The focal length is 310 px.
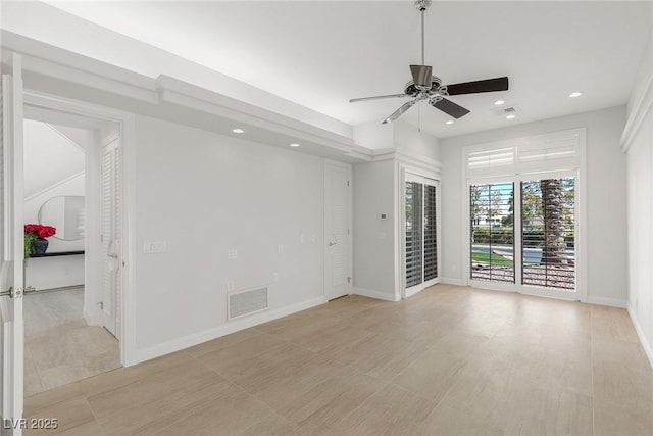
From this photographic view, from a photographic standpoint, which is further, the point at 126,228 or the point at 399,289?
the point at 399,289

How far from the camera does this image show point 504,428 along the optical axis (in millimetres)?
2041

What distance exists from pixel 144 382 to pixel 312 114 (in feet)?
13.2

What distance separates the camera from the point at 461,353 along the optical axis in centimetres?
317

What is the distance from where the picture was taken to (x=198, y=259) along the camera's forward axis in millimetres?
3543

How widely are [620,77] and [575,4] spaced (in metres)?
2.03

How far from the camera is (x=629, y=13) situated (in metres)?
2.59

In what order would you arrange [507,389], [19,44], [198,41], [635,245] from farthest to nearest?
[635,245], [198,41], [507,389], [19,44]

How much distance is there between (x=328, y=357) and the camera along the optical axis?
3.10 metres

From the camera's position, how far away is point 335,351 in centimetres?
325

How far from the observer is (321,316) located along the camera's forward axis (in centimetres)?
447

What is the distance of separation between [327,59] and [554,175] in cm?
453

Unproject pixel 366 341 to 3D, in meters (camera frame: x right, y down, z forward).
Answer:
(0.46, 1.42, 3.52)

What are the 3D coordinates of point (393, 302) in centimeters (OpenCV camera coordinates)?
(112, 141, 512)

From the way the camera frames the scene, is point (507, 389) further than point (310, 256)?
No

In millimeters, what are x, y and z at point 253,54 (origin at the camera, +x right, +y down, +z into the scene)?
(-768, -1720, 3232)

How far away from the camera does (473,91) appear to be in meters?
2.95

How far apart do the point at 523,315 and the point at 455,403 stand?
2.81 m

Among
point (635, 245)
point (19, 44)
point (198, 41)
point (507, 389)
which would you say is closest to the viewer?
point (19, 44)

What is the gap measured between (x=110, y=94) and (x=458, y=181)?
596 cm

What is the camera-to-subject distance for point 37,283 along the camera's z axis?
593 cm

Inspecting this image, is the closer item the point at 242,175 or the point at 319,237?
the point at 242,175

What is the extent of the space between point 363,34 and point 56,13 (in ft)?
8.61
